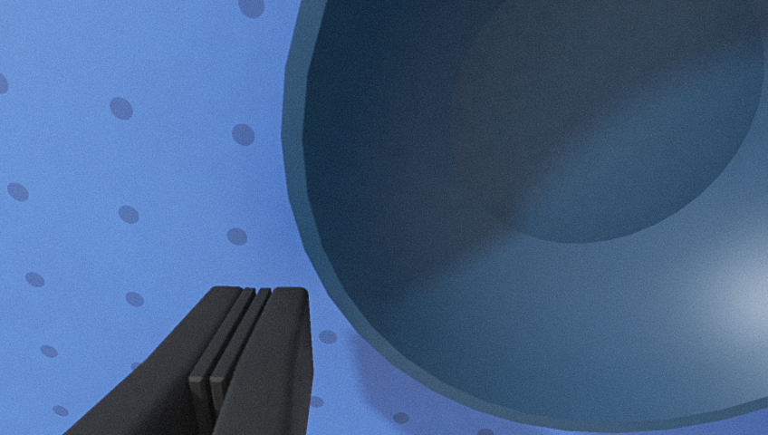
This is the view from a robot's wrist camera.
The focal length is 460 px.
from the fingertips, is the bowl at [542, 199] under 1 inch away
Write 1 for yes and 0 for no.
0
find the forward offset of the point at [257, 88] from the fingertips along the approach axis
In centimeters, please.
~1.5 centimeters
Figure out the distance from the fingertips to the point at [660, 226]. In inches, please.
~3.4 inches
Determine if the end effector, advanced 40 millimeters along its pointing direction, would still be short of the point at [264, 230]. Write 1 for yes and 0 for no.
0
